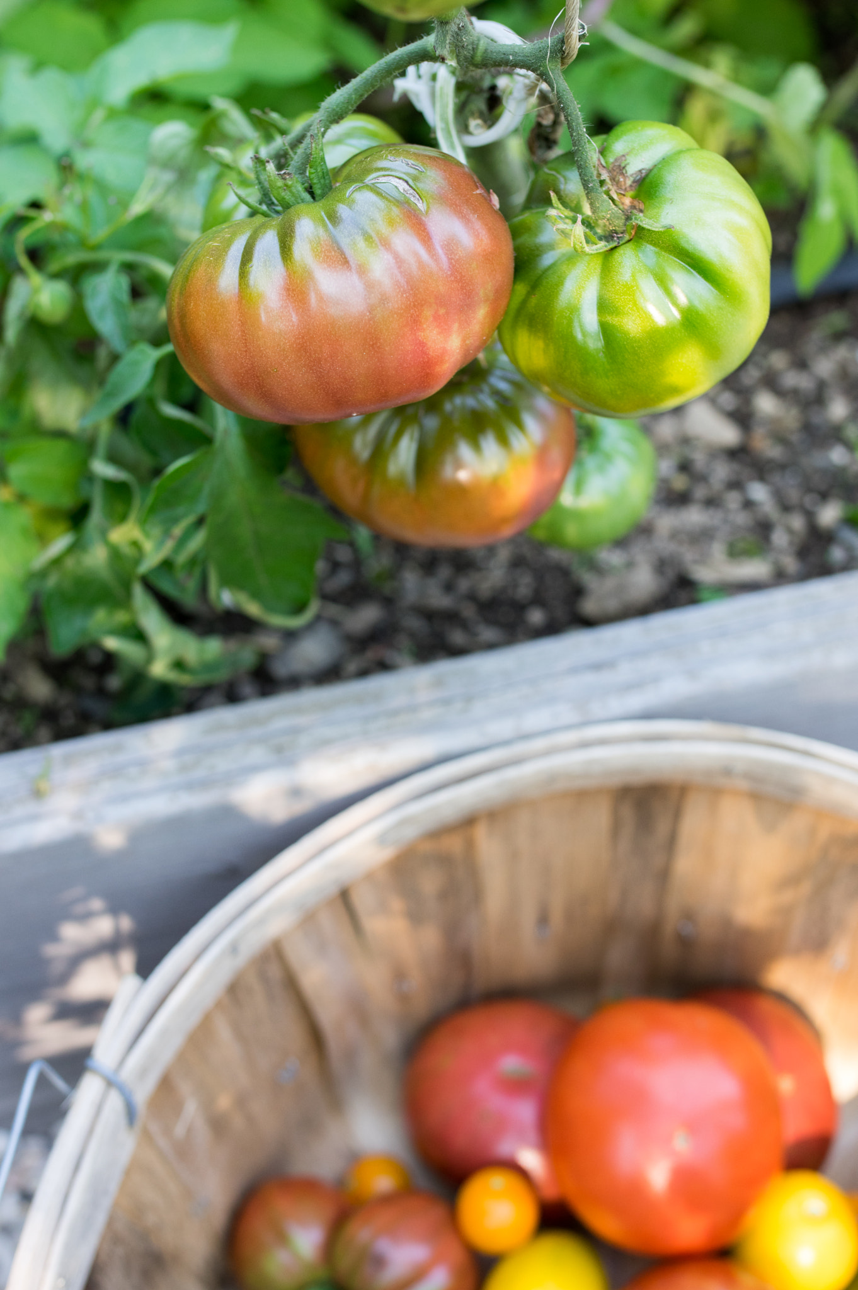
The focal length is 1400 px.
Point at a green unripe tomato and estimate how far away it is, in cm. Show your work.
Location: (639, 281)
Edge pixels: (559, 397), (721, 157)
Size in pixels = sqrt((721 - 559)^2 + (397 - 157)^2) = 290 px
Real size: about 7.2 cm
Depth = focal length * real size / size in pixels = 1400 * 7.2 / 290 = 34.8 cm
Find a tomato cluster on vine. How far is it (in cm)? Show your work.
Location: (436, 303)
Edge pixels: (173, 334), (766, 313)
Size in pixels = sqrt((766 - 173)^2 + (334 - 313)^2) = 593 px
Real size: about 14.7 cm
Depth = focal length * real size / size in pixels = 1400 * 14.7 / 593 = 34.7 cm
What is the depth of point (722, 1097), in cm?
49.7
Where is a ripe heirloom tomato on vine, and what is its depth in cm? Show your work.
Location: (344, 291)
Edge pixels: (182, 361), (504, 225)
Size in pixels = sqrt((504 - 182)^2 + (361 - 225)^2) = 350 px
Real size: about 8.3 cm
Depth = focal length * real size / size in pixels = 1400 * 8.3 / 350 = 33.2 cm
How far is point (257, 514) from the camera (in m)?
0.478
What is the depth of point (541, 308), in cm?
36.0
